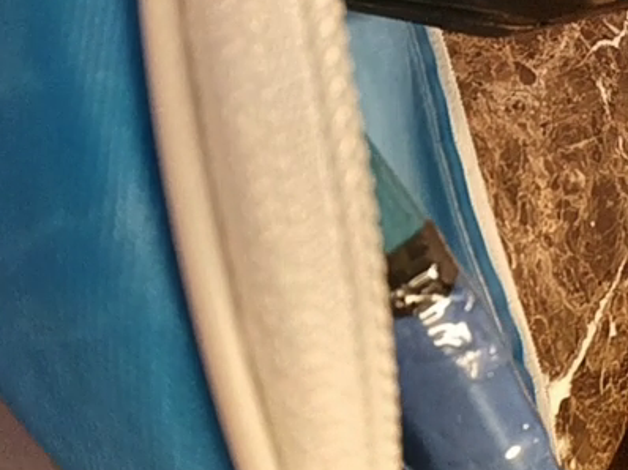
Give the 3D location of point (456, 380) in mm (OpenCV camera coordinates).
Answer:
(22, 23, 81)

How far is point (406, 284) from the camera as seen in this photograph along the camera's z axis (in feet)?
0.253

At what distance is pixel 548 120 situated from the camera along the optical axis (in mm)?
284

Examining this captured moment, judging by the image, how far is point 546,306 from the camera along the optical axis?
0.244 metres

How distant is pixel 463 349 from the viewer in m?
0.081

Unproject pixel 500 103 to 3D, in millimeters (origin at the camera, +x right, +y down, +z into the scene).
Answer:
(99, -70, 271)

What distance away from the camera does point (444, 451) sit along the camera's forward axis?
85 millimetres

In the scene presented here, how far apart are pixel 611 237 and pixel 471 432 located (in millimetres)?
245

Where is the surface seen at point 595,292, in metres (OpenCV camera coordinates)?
(0.149, 0.033, 0.261)

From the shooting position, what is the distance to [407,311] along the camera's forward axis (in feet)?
0.254

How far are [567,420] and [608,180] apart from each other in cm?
14.9

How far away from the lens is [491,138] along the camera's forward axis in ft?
0.853

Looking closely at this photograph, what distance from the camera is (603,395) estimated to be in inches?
9.64

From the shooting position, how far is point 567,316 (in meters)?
0.249
